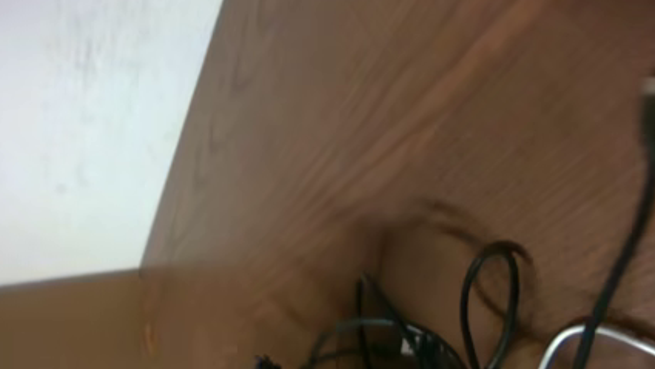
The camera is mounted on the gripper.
Depth-wise, which is further back, the point at x=446, y=2 or the point at x=618, y=111?
From the camera's viewpoint, the farther of the point at x=446, y=2 and the point at x=618, y=111 is the point at x=446, y=2.
Of the two, the point at x=550, y=124 and the point at x=178, y=167, which is closest to the camera?
Between the point at x=550, y=124 and the point at x=178, y=167, the one closer to the camera is the point at x=550, y=124.
What's the distance from my viewpoint to the point at x=225, y=209?
The scene depth at the point at x=225, y=209 is 63.1 cm.
Can you tell me which is farther away, the point at x=335, y=320 or the point at x=426, y=62?
Of the point at x=335, y=320 and the point at x=426, y=62, the one sitting further away is the point at x=335, y=320.
Give an estimate of the distance between the point at x=335, y=320 and the point at x=618, y=111.
A string stretched from the point at x=335, y=320 to the point at x=618, y=111 would measure 28.0 cm.
